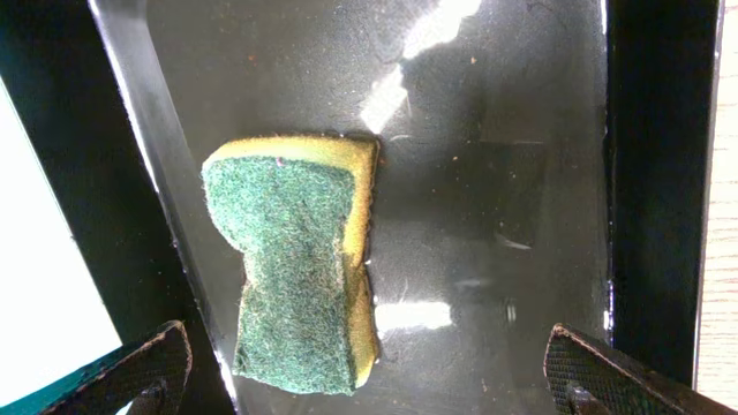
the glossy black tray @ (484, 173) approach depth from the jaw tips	5 cm.
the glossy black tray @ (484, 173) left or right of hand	Right.
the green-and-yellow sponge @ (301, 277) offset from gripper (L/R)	Left 2 cm.
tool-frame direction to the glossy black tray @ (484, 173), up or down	Up.
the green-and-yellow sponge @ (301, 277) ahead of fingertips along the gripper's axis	3 cm.
